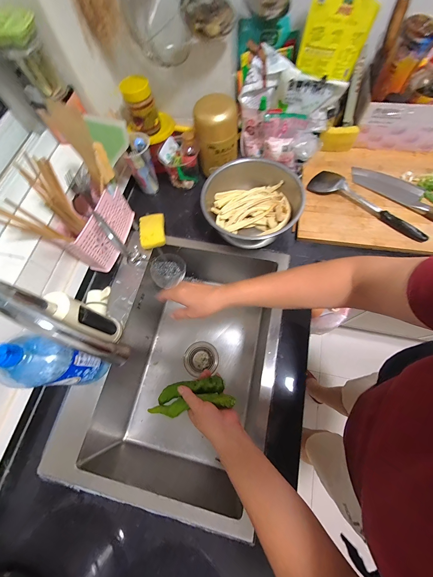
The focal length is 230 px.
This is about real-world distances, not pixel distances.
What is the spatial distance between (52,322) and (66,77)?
1.885ft

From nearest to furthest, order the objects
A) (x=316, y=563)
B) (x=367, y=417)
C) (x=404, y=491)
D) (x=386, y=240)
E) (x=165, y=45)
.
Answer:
1. (x=404, y=491)
2. (x=316, y=563)
3. (x=367, y=417)
4. (x=165, y=45)
5. (x=386, y=240)

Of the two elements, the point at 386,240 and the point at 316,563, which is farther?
the point at 386,240

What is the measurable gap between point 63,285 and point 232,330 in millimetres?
493

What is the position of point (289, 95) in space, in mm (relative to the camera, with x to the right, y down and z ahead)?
(176, -468, 566)

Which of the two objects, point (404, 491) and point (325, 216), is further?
point (325, 216)

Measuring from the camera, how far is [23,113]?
525 millimetres

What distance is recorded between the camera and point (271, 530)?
11.70 inches

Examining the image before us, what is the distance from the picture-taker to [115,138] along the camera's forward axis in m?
0.499

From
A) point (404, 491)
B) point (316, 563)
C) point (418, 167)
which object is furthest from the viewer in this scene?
point (418, 167)

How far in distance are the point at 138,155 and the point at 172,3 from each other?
10.76 inches

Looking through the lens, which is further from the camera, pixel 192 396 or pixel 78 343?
pixel 192 396

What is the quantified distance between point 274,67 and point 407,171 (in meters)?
0.456

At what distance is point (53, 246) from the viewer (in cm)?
51.1

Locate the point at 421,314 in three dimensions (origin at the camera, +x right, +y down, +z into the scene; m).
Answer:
(0.219, 0.027, 0.249)

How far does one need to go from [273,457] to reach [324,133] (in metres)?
0.798

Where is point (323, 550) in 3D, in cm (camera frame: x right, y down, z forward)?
(13.0, 31.9, 28.4)

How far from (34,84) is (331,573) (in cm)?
89.7

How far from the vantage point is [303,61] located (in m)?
0.534

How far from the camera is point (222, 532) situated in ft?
1.379

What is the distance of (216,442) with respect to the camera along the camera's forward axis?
14.73 inches

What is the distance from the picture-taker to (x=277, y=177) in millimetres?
615

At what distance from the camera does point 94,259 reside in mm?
545
